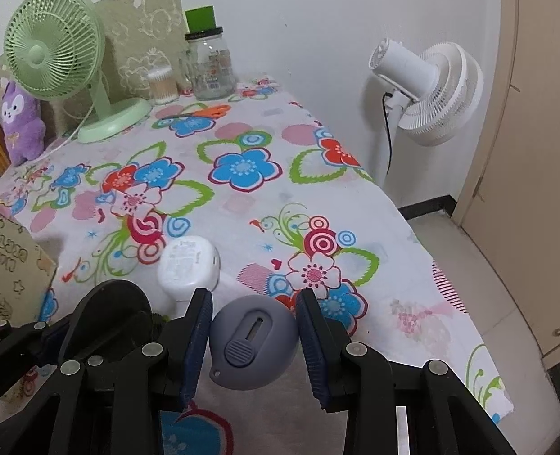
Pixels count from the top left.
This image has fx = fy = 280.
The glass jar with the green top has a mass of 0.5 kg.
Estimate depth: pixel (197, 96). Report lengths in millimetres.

approx. 483 mm

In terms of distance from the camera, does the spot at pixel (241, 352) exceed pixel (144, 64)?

no

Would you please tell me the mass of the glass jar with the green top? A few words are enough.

0.5 kg

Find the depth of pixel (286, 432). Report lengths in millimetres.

approx. 127 mm

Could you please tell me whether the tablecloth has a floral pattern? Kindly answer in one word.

Yes

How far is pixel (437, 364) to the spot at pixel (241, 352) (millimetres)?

approx. 75 mm

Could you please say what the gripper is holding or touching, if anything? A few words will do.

A round, whitish object

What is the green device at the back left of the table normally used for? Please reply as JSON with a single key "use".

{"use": "blowing air to keep people cool"}

